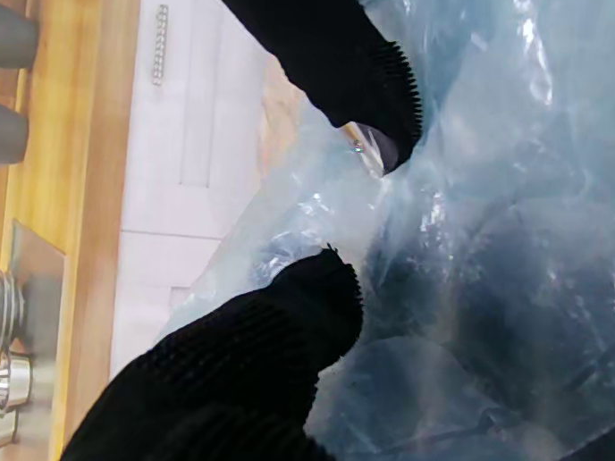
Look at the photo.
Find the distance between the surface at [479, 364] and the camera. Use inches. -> 4.4
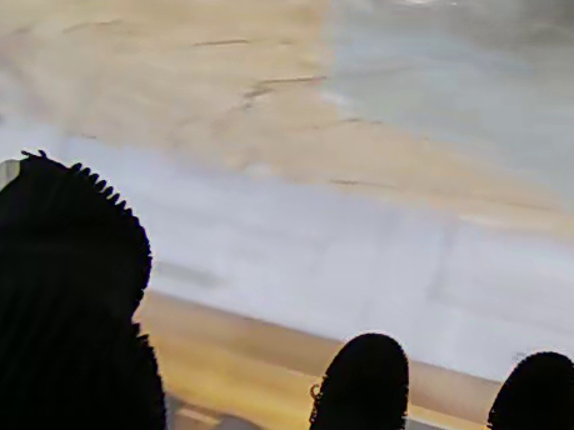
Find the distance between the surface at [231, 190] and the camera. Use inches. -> 25.1
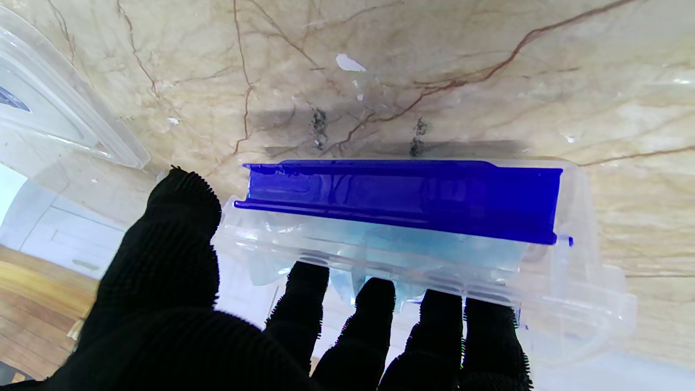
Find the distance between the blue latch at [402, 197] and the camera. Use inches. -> 4.8
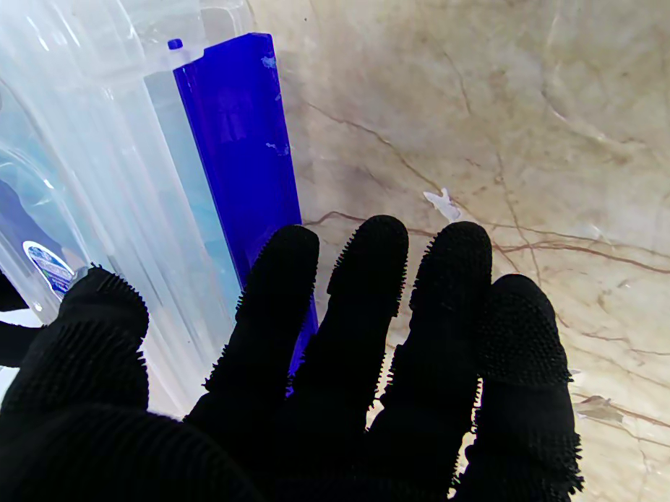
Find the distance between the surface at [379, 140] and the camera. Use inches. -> 5.1
